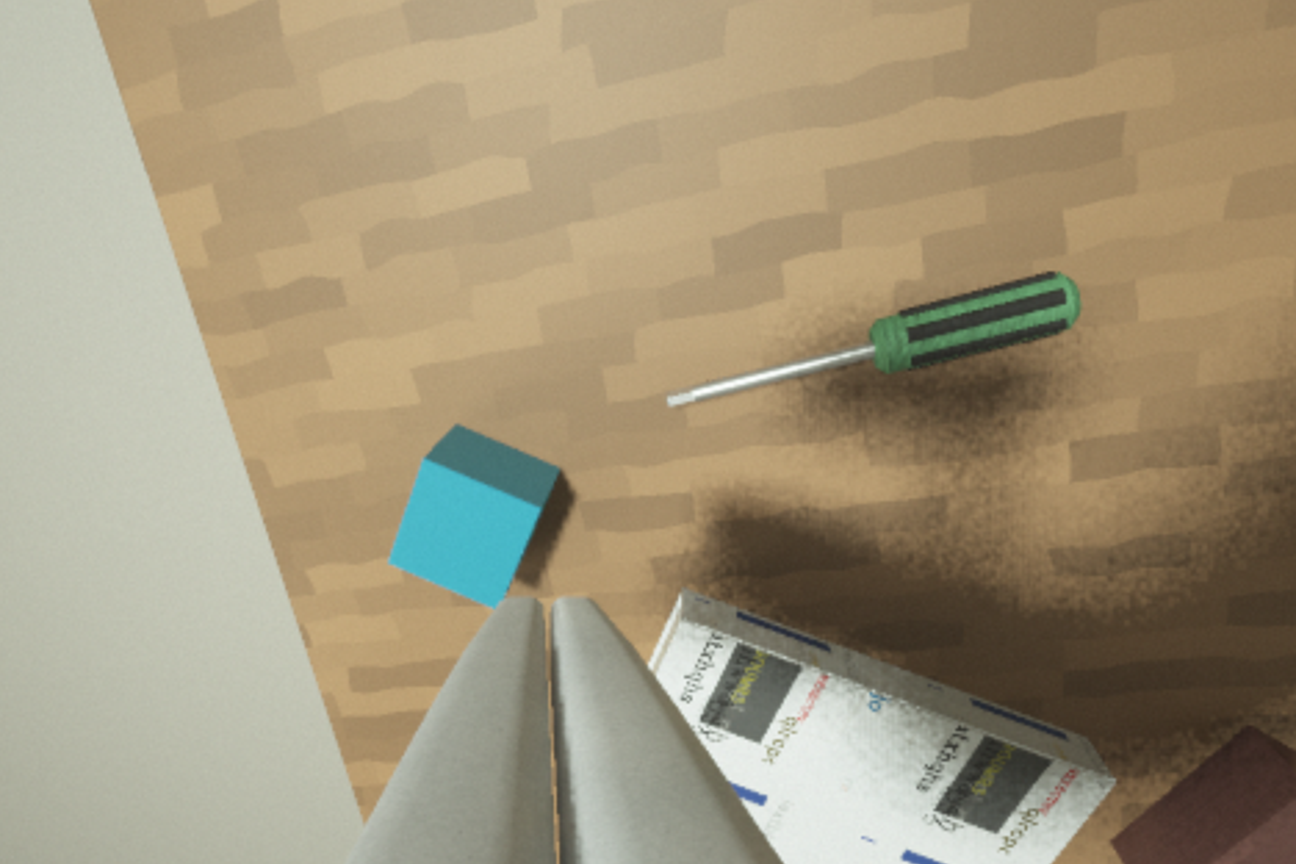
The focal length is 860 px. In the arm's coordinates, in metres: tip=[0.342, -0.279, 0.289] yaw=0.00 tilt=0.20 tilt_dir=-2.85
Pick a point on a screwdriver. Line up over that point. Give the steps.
Screwdriver: at (929, 333)
Going straight down, the gripper lands at: (634, 378)
Offset right in the picture ≈ 0.097 m
Offset up in the picture ≈ 0.023 m
Picture right, in the arm's axes = (cos(yaw), sin(yaw)) = (cos(0.00), sin(0.00)) = (1.000, 0.000)
Picture up, in the arm's axes = (-sin(yaw), cos(yaw)) = (0.000, 1.000)
Move = offset right · picture right + offset up · picture up = 0.097 · (1.000, 0.000) + 0.023 · (0.000, 1.000) = (0.097, 0.023) m
Target = tip + move = (0.342, -0.279) + (0.097, 0.023) = (0.439, -0.256) m
Distance to move = √(0.097² + 0.023²) = 0.100 m
Lined up before moving (within 0.02 m)? 0.100 ≥ 0.02, so no
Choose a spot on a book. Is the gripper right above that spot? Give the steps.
Book: at (879, 779)
Going straight down, the gripper lands at: (634, 378)
Offset right in the picture ≈ 0.107 m
Offset up in the picture ≈ -0.152 m
Picture right, in the arm's axes = (cos(yaw), sin(yaw)) = (cos(0.00), sin(0.00)) = (1.000, 0.000)
Picture up, in the arm's axes = (-sin(yaw), cos(yaw)) = (0.000, 1.000)
Move = offset right · picture right + offset up · picture up = 0.107 · (1.000, 0.000) + (-0.152) · (0.000, 1.000) = (0.107, -0.152) m
Target = tip + move = (0.342, -0.279) + (0.107, -0.152) = (0.449, -0.431) m
Distance to move = √(0.107² + (-0.152)²) = 0.186 m
Lined up (within 0.02 m)? 0.186 ≥ 0.02, so no
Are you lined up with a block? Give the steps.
Block: at (472, 513)
Going straight down, the gripper lands at: (634, 378)
Offset right in the picture ≈ -0.053 m
Offset up in the picture ≈ -0.042 m
Picture right, in the arm's axes = (cos(yaw), sin(yaw)) = (cos(0.00), sin(0.00)) = (1.000, 0.000)
Picture up, in the arm's axes = (-sin(yaw), cos(yaw)) = (0.000, 1.000)
Move = offset right · picture right + offset up · picture up = -0.053 · (1.000, 0.000) + (-0.042) · (0.000, 1.000) = (-0.053, -0.042) m
Target = tip + move = (0.342, -0.279) + (-0.053, -0.042) = (0.289, -0.321) m
Distance to move = √((-0.053)² + (-0.042)²) = 0.068 m
Lined up (within 0.02 m)? 0.068 ≥ 0.02, so no
